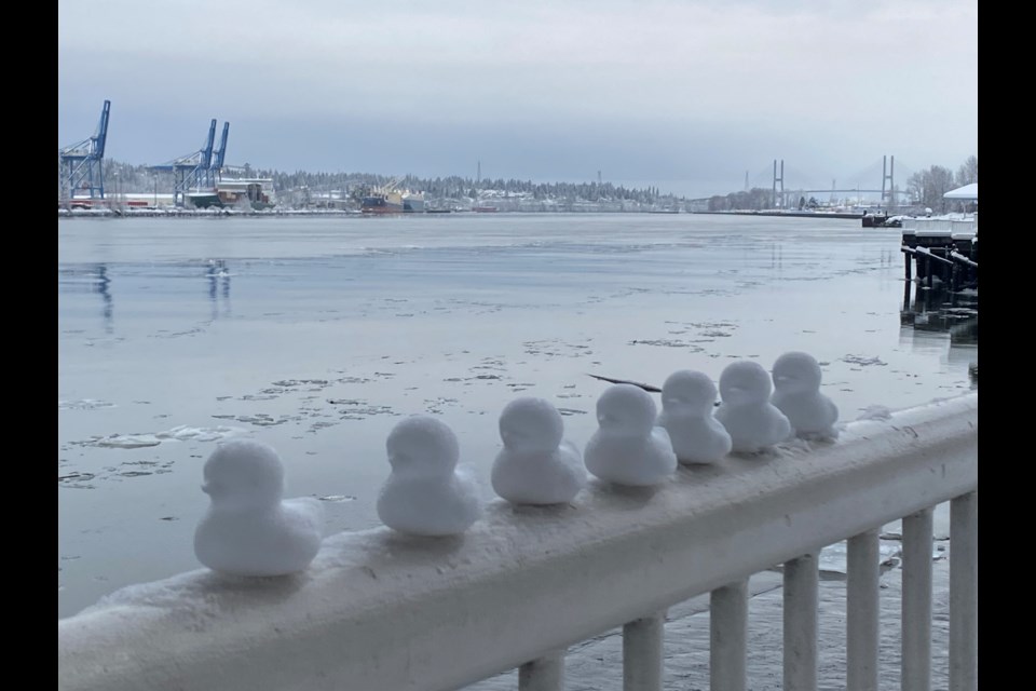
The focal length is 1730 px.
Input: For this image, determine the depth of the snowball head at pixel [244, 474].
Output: ~109cm
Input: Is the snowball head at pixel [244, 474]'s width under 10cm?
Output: Yes
